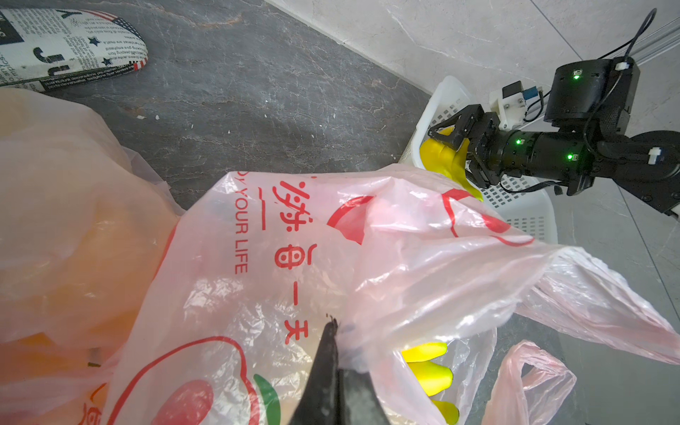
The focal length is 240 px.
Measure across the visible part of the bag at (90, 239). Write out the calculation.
True size ≈ 16.5 cm
Opposite edges: (90, 109), (90, 393)
Size in the image = 393 − 109 = 284 px
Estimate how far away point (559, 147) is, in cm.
27.9
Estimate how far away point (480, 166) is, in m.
0.348
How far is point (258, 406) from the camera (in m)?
0.099
